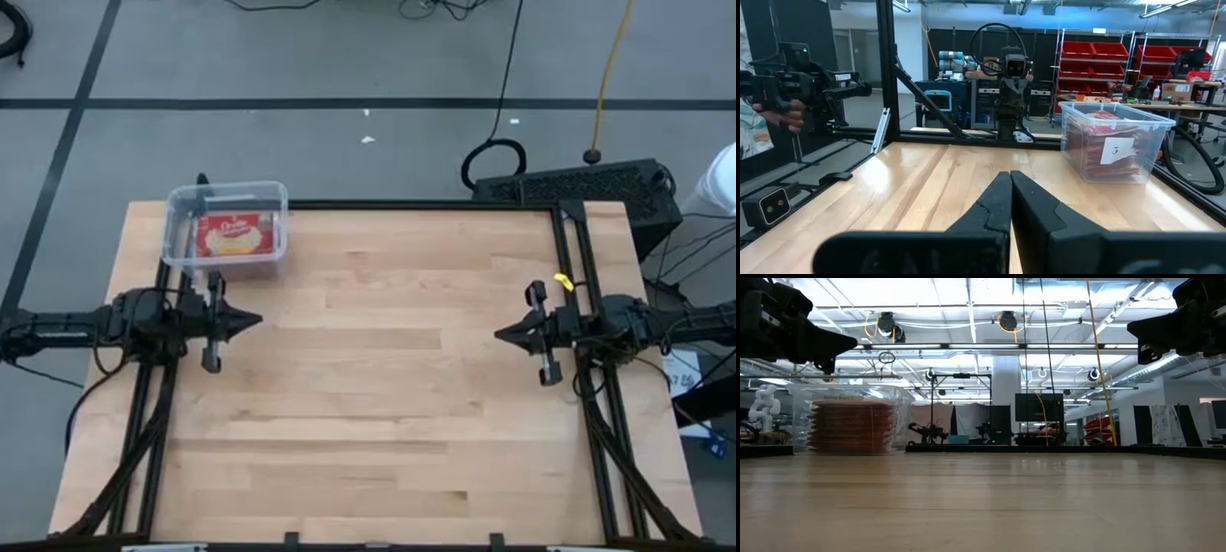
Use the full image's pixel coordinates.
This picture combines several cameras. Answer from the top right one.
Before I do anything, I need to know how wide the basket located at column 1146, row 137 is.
9.3in

